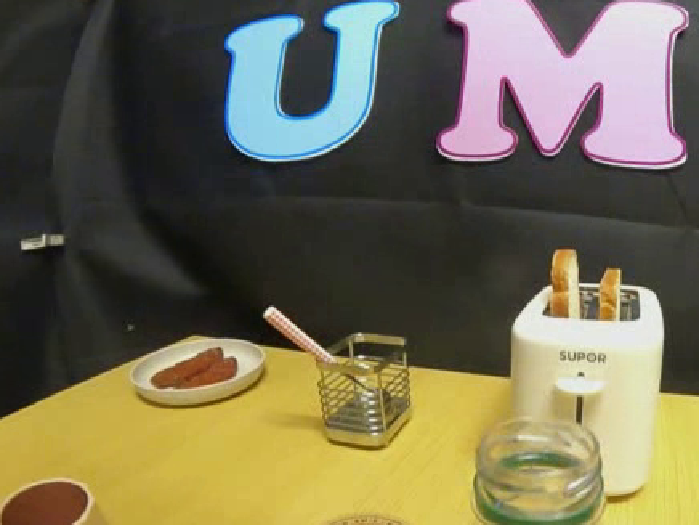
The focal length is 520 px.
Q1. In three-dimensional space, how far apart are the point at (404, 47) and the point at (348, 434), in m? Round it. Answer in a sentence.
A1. Between the point at (404, 47) and the point at (348, 434), the distance is 0.63 m.

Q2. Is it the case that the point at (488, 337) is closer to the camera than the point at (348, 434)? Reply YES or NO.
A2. NO

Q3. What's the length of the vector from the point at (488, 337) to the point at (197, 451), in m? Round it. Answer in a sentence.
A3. Measured point to point, the point at (488, 337) and the point at (197, 451) are 0.45 m apart.

